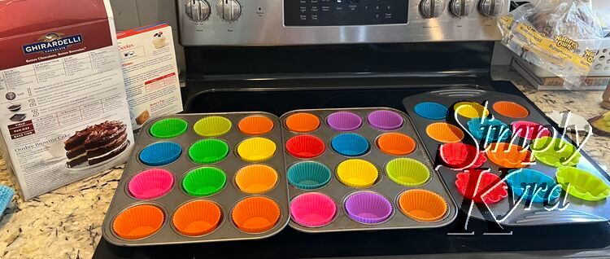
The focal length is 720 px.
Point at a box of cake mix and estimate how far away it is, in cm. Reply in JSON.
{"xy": [150, 72], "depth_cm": 122.1}
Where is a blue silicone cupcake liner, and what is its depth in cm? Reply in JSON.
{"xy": [531, 180], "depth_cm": 112.3}
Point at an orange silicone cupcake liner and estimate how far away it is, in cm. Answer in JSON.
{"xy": [138, 222], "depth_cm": 104.6}
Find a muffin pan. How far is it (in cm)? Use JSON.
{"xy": [202, 181], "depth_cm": 113.0}
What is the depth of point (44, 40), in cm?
103.2
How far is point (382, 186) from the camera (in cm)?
109.4
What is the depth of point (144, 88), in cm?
122.2
